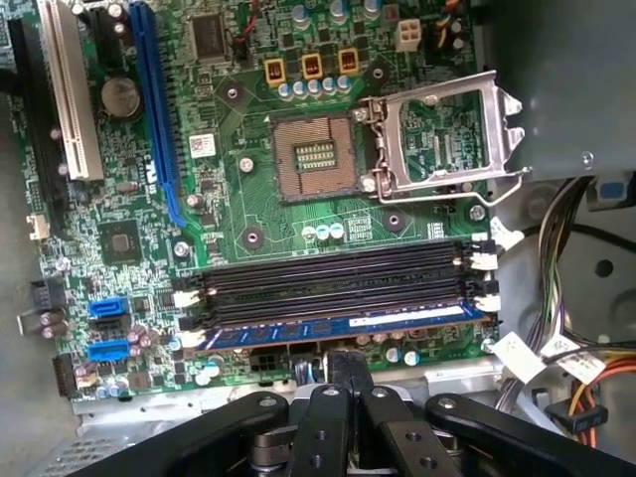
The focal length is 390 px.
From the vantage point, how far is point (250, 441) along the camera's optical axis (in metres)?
0.099

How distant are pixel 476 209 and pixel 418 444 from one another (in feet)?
0.479

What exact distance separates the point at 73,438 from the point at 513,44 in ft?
1.008

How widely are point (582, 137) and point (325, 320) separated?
13.4 cm

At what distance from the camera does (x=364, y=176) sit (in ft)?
0.668

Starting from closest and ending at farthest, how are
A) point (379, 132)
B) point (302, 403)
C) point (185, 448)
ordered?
point (185, 448), point (302, 403), point (379, 132)

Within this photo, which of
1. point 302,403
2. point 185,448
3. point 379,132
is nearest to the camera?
point 185,448

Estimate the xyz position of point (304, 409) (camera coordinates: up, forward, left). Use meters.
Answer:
(-0.047, 0.111, 0.004)

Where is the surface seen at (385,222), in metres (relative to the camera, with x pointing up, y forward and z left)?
(0.011, 0.207, -0.035)

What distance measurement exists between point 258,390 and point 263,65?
6.94 inches

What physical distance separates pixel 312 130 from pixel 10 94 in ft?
0.525

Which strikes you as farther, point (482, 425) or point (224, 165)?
point (224, 165)

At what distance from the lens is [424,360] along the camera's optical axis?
21.4cm

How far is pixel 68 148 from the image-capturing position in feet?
0.632

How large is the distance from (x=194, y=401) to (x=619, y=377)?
226mm

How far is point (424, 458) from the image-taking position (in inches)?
3.09

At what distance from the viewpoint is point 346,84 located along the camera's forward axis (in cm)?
19.2

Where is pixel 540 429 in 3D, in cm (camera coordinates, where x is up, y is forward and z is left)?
(-4.4, 9.1, -5.2)

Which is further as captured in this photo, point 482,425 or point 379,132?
point 379,132

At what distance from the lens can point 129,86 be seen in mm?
198

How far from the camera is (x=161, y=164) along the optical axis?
197 mm

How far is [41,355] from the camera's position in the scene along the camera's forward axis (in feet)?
0.693

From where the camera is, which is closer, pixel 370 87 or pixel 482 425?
pixel 482 425
